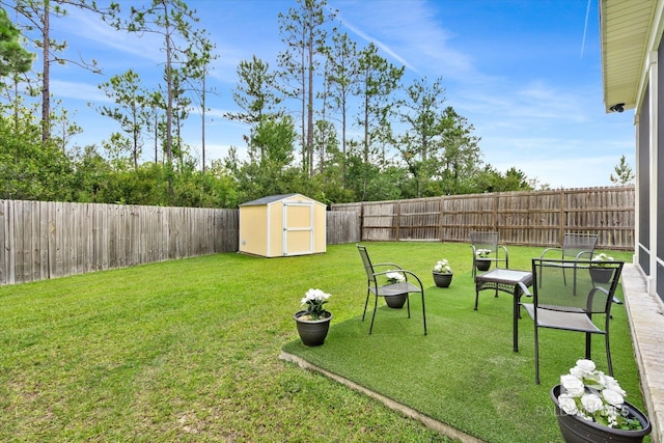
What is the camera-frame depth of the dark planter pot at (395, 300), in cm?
373.8
